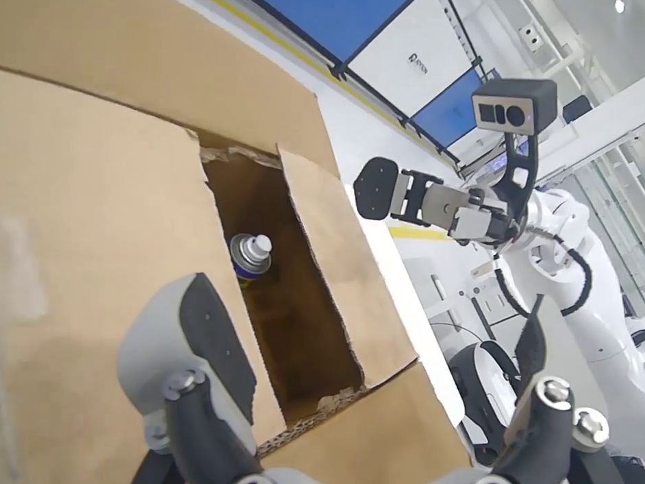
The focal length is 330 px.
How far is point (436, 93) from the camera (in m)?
3.539
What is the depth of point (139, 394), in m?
0.082
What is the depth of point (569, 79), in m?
5.134
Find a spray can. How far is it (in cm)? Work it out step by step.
Position in the image: (250, 255)
Edge pixels: (250, 234), (250, 282)
Apparent size = 282 - 234 = 48 px
Physical size ~ 4.4 cm
Depth = focal length * physical size / apparent size = 330 * 4.4 / 48 = 30.3 cm
